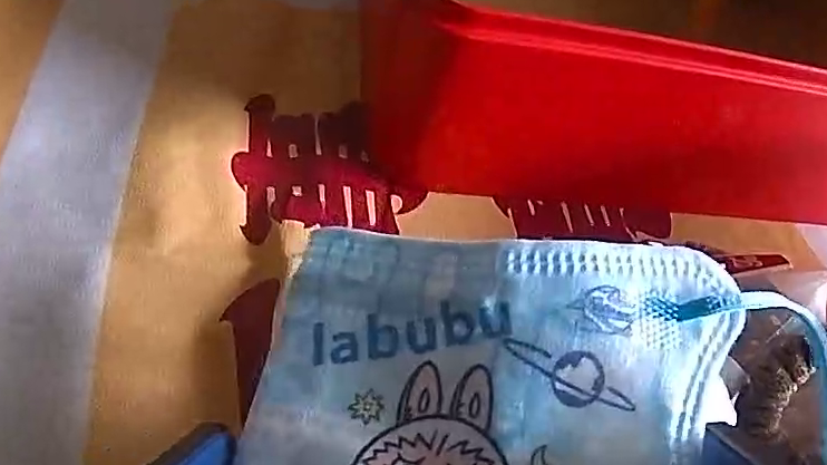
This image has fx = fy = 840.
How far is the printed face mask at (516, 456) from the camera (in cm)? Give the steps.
Physical size ≈ 7.9 cm
Edge pixels: (241, 444), (693, 464)
Size in the image = √((693 − 241)² + (464 − 444)²) = 452 px
Distance from the camera = focal length × physical size / size in the image = 840 × 7.9 / 452 = 14.7 cm
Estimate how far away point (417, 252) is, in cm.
15.4
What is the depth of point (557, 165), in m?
0.23
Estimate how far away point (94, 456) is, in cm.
16.1
